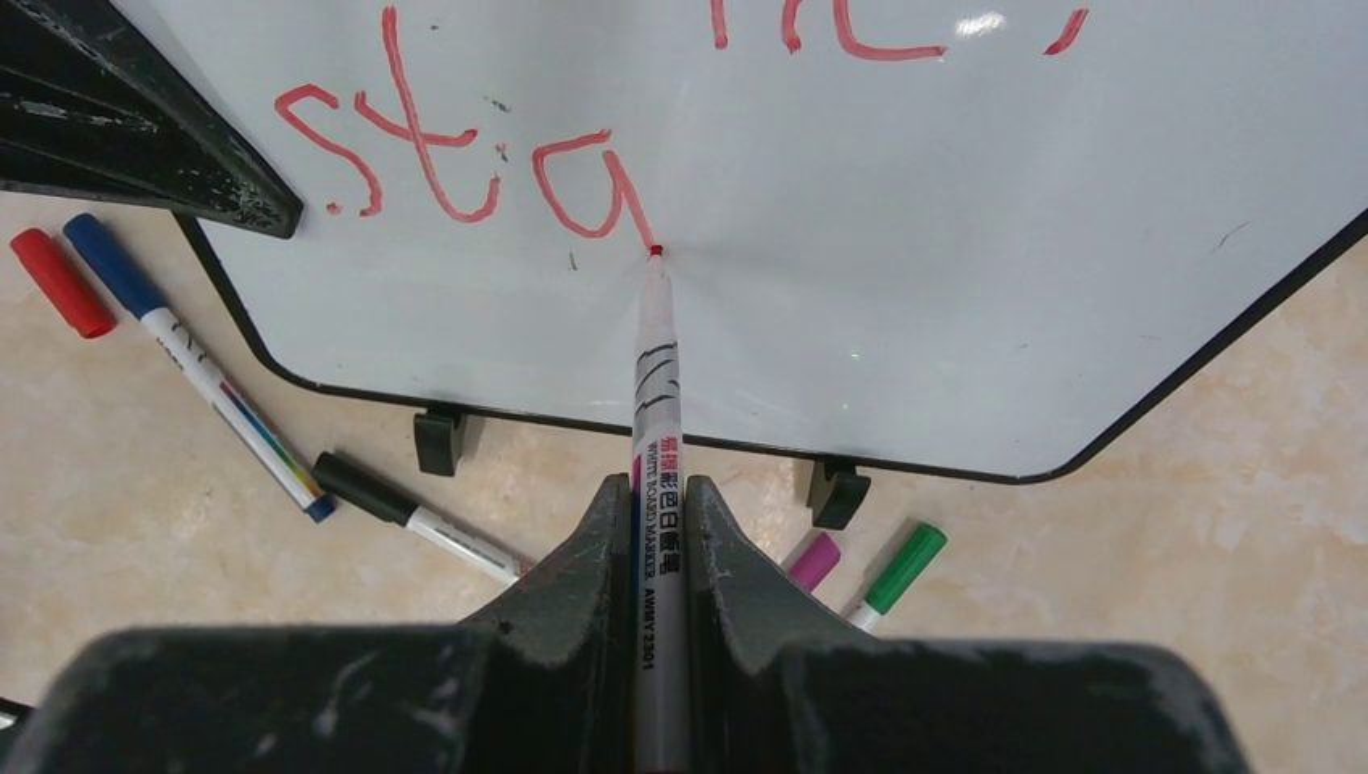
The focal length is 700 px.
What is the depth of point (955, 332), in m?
0.208
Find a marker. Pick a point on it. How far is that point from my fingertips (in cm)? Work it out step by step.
Where the fingertips would meet: at (666, 488), depth ≈ 14.9 cm
Marker: at (107, 258), depth ≈ 25.6 cm
Forward = object depth - fingertip depth = 25.6 - 14.9 = 10.7 cm
Right of the fingertips ≈ -21.1 cm
Down from the fingertips ≈ -7.0 cm
Straight-line distance = √(forward² + right² + down²) = √(10.7² + (-21.1)² + (-7.0)²) = 24.7 cm
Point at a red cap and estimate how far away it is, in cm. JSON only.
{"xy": [58, 281], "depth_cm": 25.6}
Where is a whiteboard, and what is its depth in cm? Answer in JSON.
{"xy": [976, 202], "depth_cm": 16.9}
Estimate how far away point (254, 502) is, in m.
0.276
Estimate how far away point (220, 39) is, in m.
0.147
